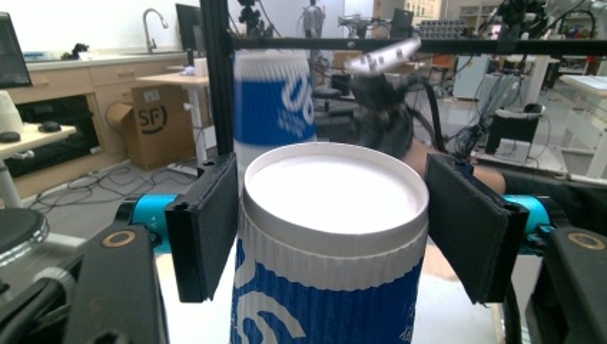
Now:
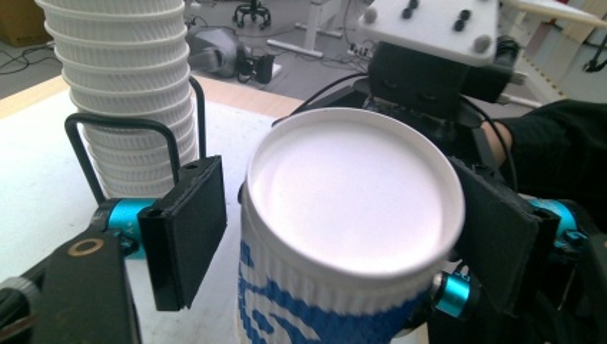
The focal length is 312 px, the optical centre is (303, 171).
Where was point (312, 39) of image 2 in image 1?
hidden
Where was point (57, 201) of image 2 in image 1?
out of view
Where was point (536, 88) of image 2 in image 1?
out of view
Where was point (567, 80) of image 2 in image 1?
out of view
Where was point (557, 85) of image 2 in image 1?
out of view
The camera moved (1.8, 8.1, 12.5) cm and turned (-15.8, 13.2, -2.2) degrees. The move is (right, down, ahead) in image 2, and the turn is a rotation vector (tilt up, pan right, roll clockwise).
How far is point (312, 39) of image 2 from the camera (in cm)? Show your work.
Match in image 1: hidden, so can't triangulate
Depth by eye ≈ 262.3 cm
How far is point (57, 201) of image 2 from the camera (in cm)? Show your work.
Match in image 1: out of view, so can't triangulate
Depth by eye ≈ 29.8 cm
